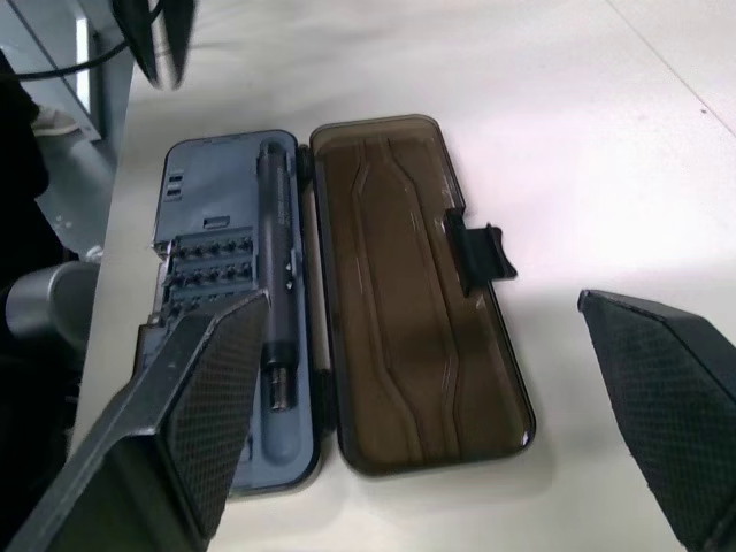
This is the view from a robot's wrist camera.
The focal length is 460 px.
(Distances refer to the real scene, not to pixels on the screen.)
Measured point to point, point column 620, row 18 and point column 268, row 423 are 400 mm apart.
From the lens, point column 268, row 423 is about 186 mm away.
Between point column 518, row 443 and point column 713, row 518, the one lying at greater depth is point column 518, row 443.
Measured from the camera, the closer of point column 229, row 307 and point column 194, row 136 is point column 229, row 307.
